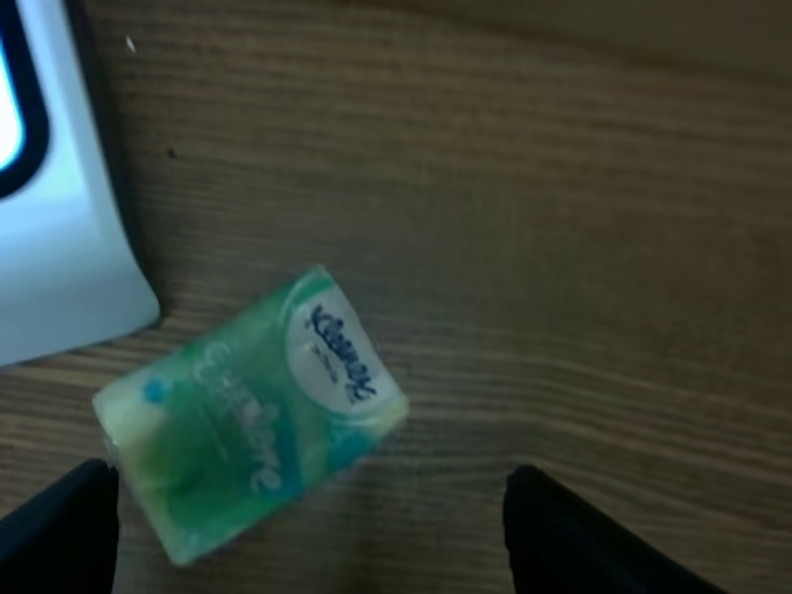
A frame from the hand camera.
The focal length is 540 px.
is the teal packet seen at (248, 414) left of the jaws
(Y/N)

Y

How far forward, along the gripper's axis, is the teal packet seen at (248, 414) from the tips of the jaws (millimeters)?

45 millimeters

